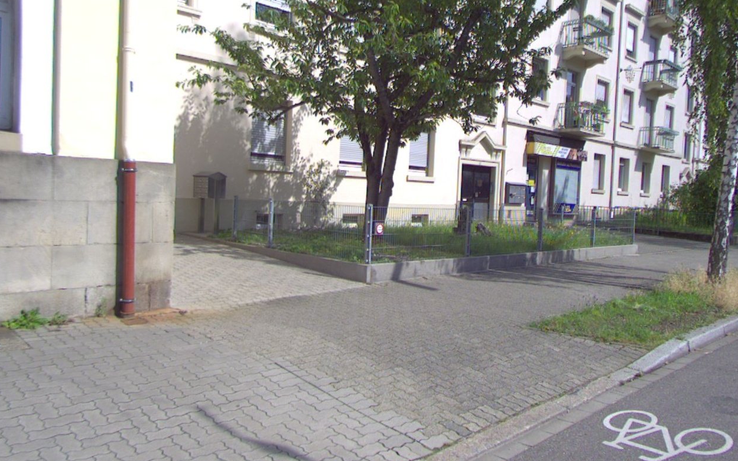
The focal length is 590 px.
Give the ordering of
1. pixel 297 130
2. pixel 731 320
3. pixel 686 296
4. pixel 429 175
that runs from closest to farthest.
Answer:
pixel 731 320
pixel 686 296
pixel 297 130
pixel 429 175

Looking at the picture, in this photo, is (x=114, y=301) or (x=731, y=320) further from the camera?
(x=731, y=320)

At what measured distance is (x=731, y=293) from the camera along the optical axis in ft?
28.2

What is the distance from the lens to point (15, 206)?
17.3 ft

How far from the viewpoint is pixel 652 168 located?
31545 millimetres

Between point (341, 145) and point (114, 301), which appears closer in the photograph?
point (114, 301)

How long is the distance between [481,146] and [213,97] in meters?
10.6

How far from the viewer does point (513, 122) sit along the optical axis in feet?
71.3

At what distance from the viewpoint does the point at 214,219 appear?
490 inches

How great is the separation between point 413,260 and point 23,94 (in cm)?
583

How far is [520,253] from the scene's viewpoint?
38.1 feet

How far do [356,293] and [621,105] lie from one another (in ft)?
80.2

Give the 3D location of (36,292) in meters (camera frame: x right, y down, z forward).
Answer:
(-3.11, 0.56, 5.45)

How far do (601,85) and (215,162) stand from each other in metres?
20.1

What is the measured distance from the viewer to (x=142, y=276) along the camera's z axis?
6156mm

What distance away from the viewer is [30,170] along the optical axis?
5320 millimetres

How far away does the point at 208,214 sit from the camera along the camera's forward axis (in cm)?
1331

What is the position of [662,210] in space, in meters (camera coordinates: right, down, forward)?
(13.25, -0.90, 26.77)

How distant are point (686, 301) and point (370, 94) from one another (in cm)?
594

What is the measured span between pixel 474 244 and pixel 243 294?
18.1 feet

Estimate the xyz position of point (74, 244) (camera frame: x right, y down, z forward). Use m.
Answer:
(-2.86, 0.14, 5.64)

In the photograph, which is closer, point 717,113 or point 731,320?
point 731,320

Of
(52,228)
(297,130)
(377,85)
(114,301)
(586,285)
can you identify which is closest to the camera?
(52,228)
